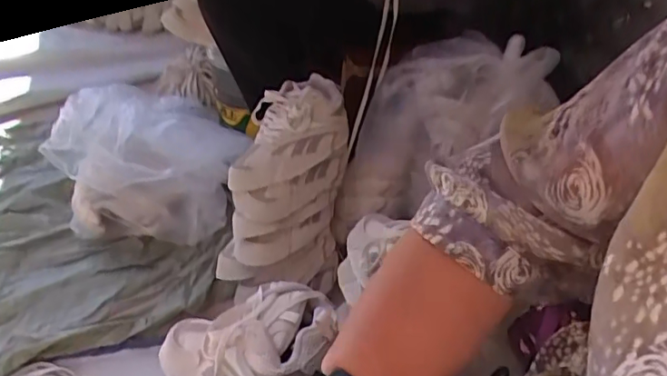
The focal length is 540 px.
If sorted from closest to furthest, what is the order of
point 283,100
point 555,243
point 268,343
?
point 555,243, point 268,343, point 283,100

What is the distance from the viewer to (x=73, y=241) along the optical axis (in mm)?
1061

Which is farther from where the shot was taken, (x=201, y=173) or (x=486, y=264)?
(x=201, y=173)

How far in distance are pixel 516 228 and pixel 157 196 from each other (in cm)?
85.6

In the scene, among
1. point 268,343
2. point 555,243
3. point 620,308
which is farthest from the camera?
point 268,343

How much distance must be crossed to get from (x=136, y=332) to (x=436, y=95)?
68.4cm

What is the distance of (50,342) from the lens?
86.5 centimetres

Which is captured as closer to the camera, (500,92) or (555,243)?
(555,243)

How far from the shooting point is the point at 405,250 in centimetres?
30.9

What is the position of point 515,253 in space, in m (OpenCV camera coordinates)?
(0.099, 0.036, 0.294)

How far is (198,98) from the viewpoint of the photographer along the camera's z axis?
1.33 m

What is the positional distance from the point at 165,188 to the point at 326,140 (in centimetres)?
34.1

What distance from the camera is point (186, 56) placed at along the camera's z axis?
54.58 inches

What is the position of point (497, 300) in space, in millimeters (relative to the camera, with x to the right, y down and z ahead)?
(92, 63, 304)

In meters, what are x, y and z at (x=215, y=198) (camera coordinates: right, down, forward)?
(-0.227, 0.020, 1.047)

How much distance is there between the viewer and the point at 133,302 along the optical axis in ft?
3.03

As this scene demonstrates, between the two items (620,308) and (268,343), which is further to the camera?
(268,343)

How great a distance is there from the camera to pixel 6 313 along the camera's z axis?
92.1 centimetres

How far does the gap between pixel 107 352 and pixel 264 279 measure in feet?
0.95

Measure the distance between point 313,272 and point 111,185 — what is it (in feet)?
1.35

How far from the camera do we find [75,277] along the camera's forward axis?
0.96 m

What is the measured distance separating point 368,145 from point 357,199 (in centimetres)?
23.5

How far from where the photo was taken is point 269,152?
0.85 metres
